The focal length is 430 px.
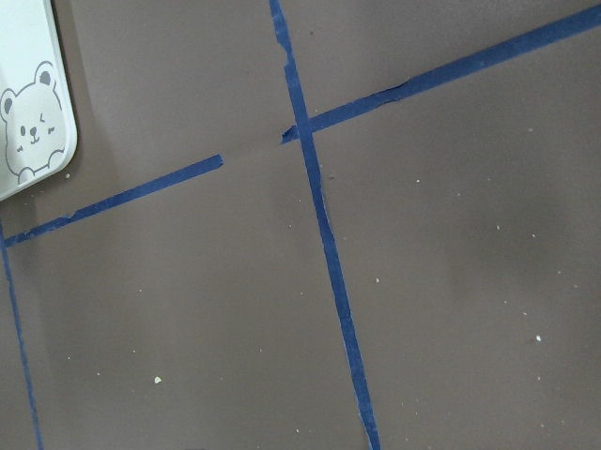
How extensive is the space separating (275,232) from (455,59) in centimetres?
15.6

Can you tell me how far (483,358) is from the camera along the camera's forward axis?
241 mm

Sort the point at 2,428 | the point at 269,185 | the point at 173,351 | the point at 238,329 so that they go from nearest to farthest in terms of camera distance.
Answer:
the point at 269,185
the point at 238,329
the point at 173,351
the point at 2,428

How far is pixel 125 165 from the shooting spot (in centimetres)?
37.5

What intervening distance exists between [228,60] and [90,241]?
0.711 ft

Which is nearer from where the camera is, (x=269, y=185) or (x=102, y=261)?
(x=269, y=185)

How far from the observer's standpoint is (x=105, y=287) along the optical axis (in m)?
0.398

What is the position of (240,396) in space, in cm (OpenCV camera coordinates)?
(-4.6, 13.0, 32.8)

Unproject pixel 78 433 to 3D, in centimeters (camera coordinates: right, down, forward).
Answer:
(-22.3, 21.0, 43.1)

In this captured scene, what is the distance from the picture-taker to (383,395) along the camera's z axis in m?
0.271

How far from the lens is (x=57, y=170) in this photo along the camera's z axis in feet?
1.338

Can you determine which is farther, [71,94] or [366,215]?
[71,94]

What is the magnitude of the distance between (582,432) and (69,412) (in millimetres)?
445

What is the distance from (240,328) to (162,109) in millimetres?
185

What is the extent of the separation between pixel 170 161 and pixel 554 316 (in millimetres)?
284

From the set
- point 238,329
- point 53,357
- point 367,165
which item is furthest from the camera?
point 53,357

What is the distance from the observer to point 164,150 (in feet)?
1.151

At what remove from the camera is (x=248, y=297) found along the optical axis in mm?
319

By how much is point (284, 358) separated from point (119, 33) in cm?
30.1

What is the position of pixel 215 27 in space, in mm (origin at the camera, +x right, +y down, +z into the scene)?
(-63, -144, 318)

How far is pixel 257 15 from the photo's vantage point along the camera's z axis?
300 mm

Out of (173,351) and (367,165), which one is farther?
(173,351)

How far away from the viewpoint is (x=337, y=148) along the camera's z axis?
0.908ft
